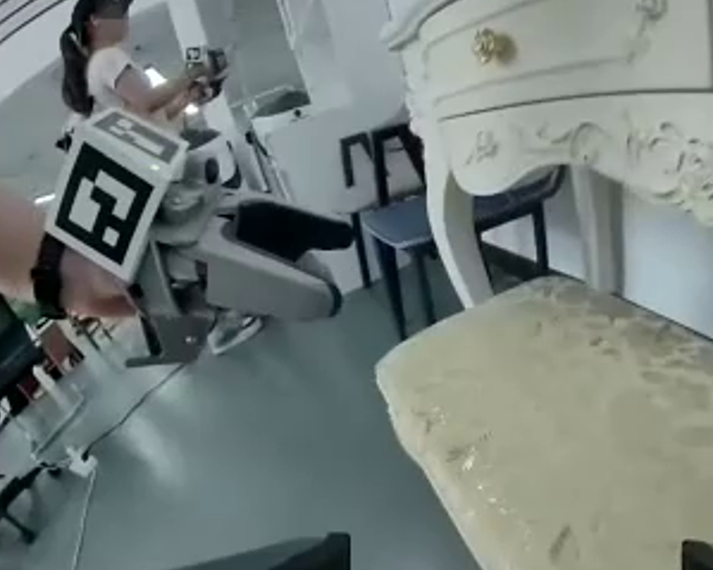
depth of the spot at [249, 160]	3.10 m
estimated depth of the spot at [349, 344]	1.33 m
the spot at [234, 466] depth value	1.05 m
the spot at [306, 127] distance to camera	1.51 m
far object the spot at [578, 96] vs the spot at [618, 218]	the spot at [618, 218]
